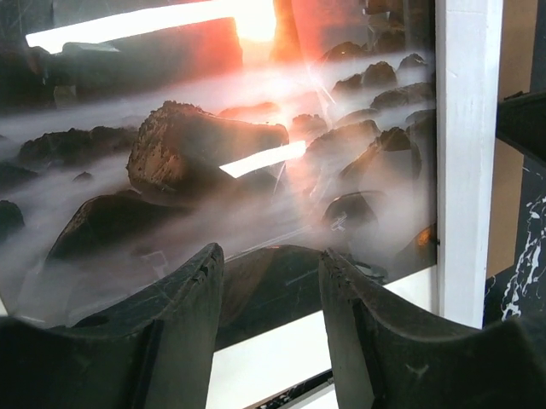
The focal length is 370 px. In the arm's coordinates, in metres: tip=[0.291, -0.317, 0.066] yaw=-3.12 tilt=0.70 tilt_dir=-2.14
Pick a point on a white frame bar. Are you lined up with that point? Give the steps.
White frame bar: pixel (469, 19)
Going straight down, the gripper lands at: (234, 219)
Gap right in the picture ≈ 0.118 m
Gap up in the picture ≈ 0.096 m
Picture right, in the arm's axes = (cos(yaw), sin(yaw)) = (cos(-3.12), sin(-3.12)) = (-1.000, -0.022)
Picture up, in the arm's axes = (-sin(yaw), cos(yaw)) = (0.022, -1.000)
Move = gap right × picture right + gap up × picture up = 0.118 × (-1.000, -0.022) + 0.096 × (0.022, -1.000) = (-0.116, -0.099) m
Target = tip + move = (0.291, -0.317) + (-0.116, -0.099) = (0.175, -0.416) m
Length of the move = √((-0.116)² + (-0.099)²) = 0.153 m
Lined up (within 0.02 m)? 0.153 ≥ 0.02, so no
